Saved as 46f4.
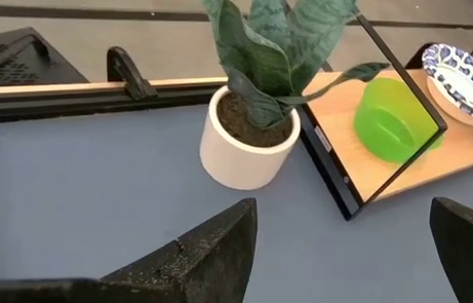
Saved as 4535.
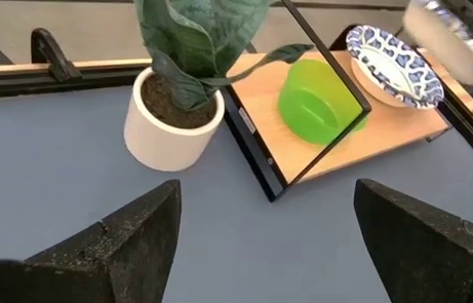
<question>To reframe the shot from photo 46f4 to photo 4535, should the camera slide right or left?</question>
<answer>Right</answer>
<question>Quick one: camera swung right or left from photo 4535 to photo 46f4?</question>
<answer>Left</answer>
